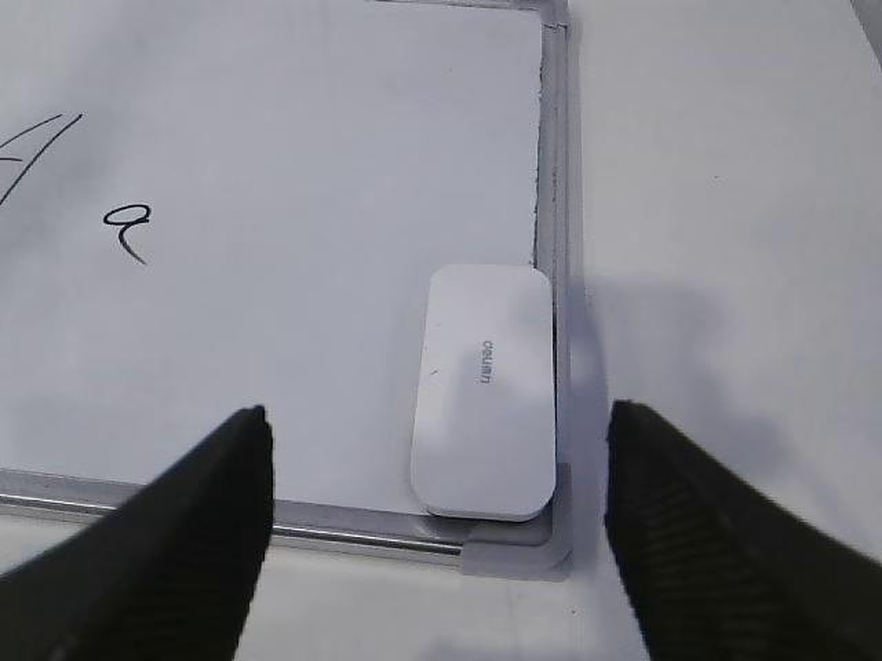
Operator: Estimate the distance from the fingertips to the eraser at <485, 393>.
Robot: Around 18.4 cm, I'd say.
